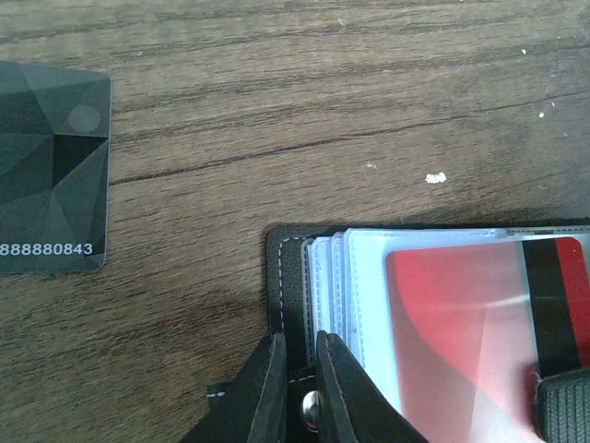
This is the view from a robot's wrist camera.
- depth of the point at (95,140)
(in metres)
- 0.095 metres
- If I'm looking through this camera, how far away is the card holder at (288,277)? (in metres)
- 0.103 metres
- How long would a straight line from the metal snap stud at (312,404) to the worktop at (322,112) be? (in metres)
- 0.087 metres
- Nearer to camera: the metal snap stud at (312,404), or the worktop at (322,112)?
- the metal snap stud
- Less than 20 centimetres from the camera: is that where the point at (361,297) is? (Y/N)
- Y
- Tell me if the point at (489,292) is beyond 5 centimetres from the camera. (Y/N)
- Y
